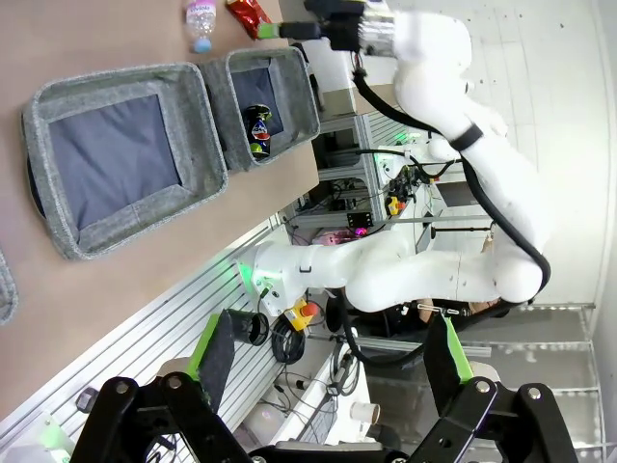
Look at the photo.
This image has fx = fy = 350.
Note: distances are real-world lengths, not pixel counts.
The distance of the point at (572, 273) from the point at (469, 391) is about 3.907m.
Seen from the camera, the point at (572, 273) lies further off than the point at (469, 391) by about 2.844m.
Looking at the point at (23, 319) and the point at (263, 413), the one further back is the point at (263, 413).
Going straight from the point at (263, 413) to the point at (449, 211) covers 2.541m.
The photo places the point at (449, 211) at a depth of 2.948m.
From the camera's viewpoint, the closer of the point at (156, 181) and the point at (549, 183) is the point at (156, 181).
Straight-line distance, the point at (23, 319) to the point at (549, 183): 3.591m.
